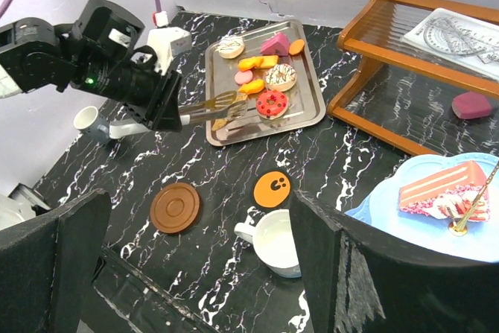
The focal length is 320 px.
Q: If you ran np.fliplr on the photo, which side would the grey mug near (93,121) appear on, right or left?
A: right
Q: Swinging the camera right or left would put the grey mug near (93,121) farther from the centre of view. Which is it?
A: right
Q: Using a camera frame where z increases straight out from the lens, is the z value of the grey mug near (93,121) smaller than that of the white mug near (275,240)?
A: no
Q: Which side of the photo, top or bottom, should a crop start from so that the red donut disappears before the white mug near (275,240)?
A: top
